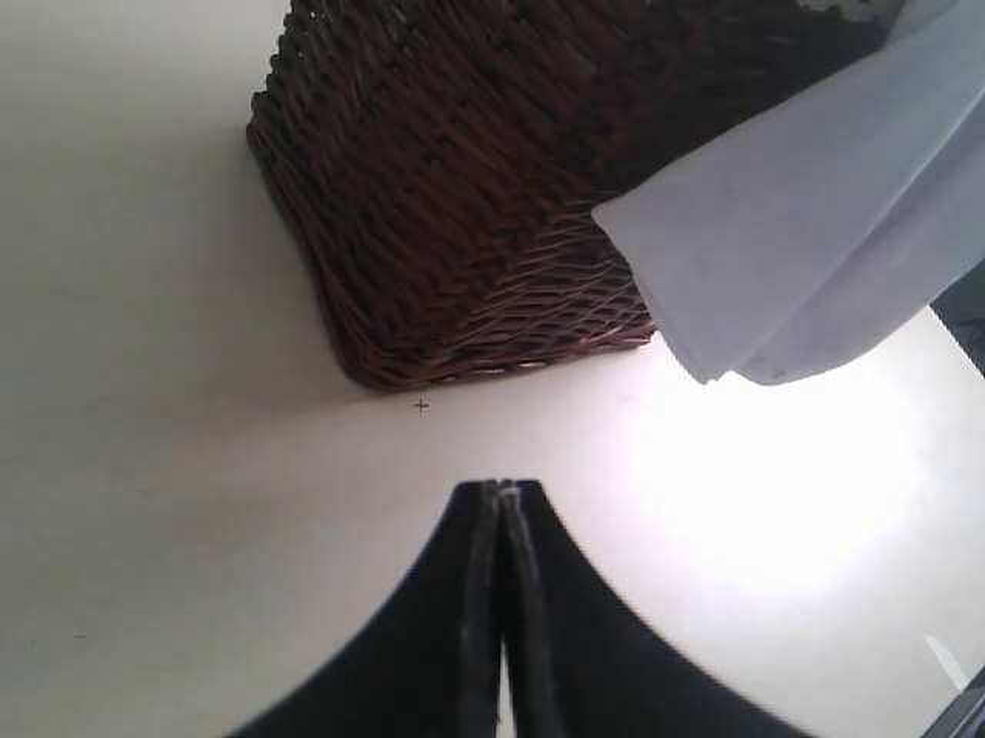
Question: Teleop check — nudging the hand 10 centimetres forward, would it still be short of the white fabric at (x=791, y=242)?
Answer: Yep

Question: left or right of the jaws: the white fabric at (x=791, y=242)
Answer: Right

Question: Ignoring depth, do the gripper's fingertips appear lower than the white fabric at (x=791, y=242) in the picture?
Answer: Yep

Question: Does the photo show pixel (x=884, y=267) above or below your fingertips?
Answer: Above

